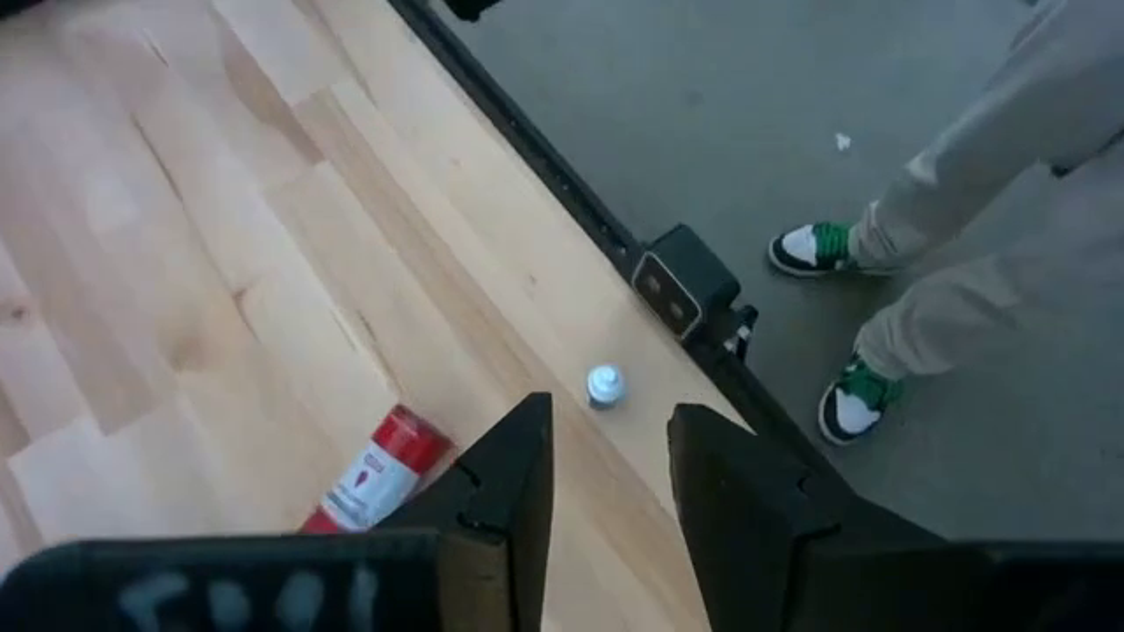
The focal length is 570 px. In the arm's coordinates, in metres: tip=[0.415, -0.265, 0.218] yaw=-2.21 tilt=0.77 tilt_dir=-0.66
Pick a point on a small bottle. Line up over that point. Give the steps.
Small bottle: pixel (606, 378)
Where the gripper would land: (581, 517)
Error right in the picture: about 0.012 m
Error up in the picture: about 0.063 m
Picture right, in the arm's axes = (cos(yaw), sin(yaw)) = (cos(-2.21), sin(-2.21)) = (-0.597, -0.803)
Picture up, in the arm's axes = (-sin(yaw), cos(yaw)) = (0.803, -0.597)
Move = error right * picture right + error up * picture up = 0.012 * (-0.597, -0.803) + 0.063 * (0.803, -0.597) = (0.043, -0.047) m
New position = tip + move = (0.415, -0.265) + (0.043, -0.047) = (0.458, -0.312) m
Distance to move = sqrt(0.043^2 + (-0.047)^2) = 0.064 m
Lined up already (within 0.02 m)? 0.064 >= 0.02, so no
